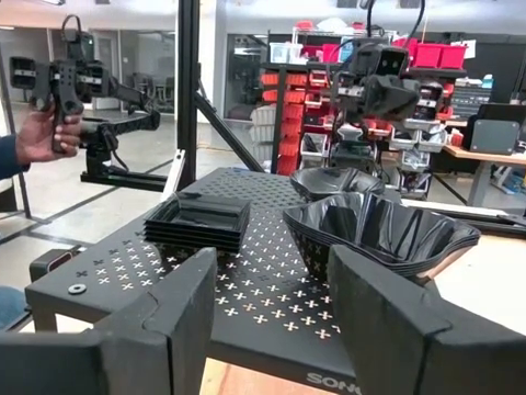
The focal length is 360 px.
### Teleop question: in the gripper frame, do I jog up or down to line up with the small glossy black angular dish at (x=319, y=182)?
down

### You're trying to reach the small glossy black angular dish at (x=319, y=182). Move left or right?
right

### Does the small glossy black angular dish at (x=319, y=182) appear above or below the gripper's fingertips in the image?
above

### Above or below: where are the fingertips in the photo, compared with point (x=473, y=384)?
above

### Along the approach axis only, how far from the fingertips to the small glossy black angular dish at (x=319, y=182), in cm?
32.2

